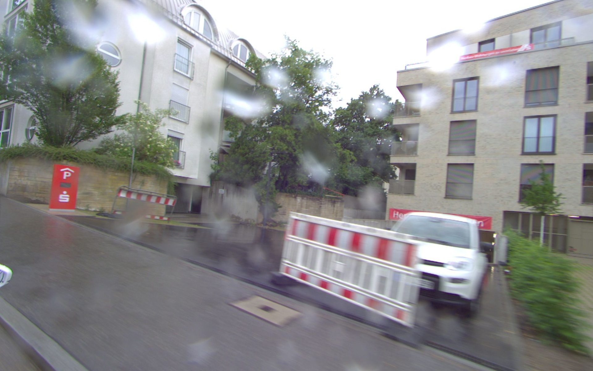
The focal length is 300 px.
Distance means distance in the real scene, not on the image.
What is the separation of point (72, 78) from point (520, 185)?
24288 mm

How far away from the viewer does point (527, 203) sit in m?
16.8

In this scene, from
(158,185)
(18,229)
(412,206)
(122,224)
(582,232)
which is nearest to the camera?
(18,229)

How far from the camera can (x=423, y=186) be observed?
2195 cm

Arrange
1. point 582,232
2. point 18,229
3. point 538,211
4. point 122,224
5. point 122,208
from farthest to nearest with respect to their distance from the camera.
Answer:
point 582,232 → point 538,211 → point 122,208 → point 122,224 → point 18,229

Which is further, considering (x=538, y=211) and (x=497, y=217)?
(x=497, y=217)

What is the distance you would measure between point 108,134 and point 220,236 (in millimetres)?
9608

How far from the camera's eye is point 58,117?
1221 cm

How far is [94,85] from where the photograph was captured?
1235cm

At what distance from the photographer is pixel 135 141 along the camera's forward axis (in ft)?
49.2

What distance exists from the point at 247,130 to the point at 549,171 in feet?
63.0

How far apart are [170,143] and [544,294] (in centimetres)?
1534

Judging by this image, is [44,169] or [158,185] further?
[158,185]

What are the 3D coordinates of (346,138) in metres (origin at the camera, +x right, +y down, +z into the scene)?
(5.42, -5.97, 33.87)

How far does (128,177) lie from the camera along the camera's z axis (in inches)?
502

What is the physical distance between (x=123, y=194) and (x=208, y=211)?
1193cm

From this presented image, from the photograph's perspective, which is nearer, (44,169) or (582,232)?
(44,169)

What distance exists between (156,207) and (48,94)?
598cm

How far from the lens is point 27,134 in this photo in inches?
619

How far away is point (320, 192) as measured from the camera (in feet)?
85.7

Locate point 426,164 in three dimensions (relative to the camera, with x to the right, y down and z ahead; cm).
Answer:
(927, -204, 2196)

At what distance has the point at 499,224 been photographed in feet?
63.5

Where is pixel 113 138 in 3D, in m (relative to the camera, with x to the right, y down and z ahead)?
(-10.06, -2.87, 16.64)
